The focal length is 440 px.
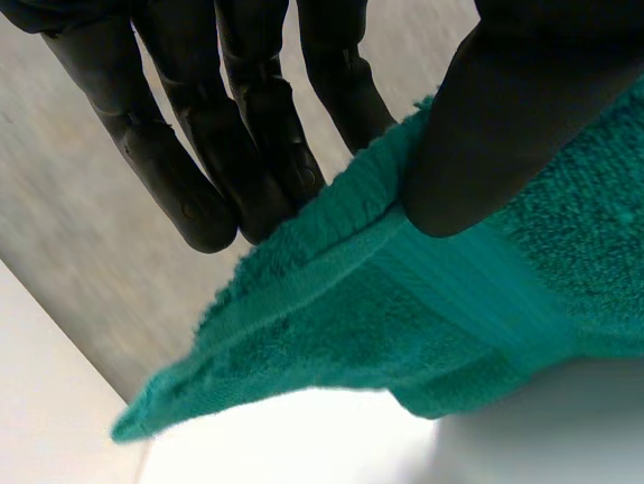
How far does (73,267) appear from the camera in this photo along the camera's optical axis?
23.93 inches

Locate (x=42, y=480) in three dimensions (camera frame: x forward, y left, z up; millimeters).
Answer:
(489, 322, -274)

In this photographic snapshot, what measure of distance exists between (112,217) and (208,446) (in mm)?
334

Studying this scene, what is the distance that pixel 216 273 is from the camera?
2.143 feet

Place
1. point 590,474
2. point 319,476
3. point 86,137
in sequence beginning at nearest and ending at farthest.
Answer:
point 590,474 < point 319,476 < point 86,137

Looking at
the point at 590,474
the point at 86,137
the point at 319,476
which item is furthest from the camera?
the point at 86,137

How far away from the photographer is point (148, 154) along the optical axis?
0.123m

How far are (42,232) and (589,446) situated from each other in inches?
25.58

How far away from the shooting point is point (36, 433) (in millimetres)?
510

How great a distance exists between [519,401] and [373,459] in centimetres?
10.9

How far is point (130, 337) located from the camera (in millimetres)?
652

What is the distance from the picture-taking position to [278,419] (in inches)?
16.99

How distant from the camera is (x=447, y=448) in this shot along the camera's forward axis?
11.09 inches

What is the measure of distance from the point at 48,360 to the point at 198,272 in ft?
0.743

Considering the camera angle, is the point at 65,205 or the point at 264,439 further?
the point at 65,205

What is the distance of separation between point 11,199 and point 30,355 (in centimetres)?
20.8

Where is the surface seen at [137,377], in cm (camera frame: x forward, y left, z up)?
(68.0, 29.1, -21.3)

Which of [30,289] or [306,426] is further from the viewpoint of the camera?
[30,289]

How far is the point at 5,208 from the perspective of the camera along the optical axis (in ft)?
1.903

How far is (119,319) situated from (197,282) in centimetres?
12.7

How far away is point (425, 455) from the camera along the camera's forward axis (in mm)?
286

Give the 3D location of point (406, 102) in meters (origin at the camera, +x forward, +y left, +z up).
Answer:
(0.744, -0.140, 0.234)

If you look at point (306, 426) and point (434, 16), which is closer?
point (306, 426)
